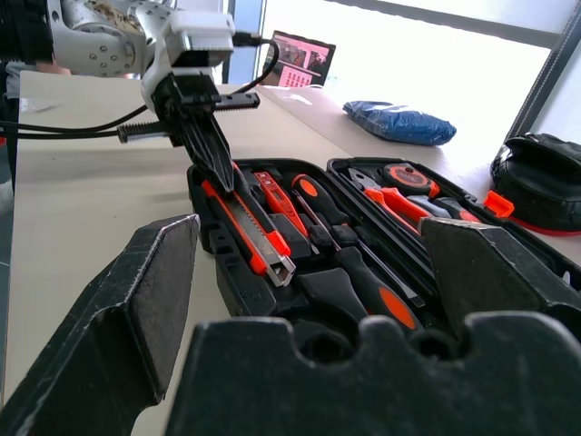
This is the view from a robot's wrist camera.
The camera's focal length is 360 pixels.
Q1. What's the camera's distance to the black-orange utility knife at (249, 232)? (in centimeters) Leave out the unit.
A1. 25.3

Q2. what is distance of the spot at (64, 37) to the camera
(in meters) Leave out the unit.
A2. 0.276

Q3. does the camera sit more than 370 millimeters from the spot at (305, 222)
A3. No.

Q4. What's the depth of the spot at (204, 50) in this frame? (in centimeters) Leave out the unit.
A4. 25.4

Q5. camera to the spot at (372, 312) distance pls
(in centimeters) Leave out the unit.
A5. 22.0

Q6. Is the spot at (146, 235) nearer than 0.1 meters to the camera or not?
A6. Yes.

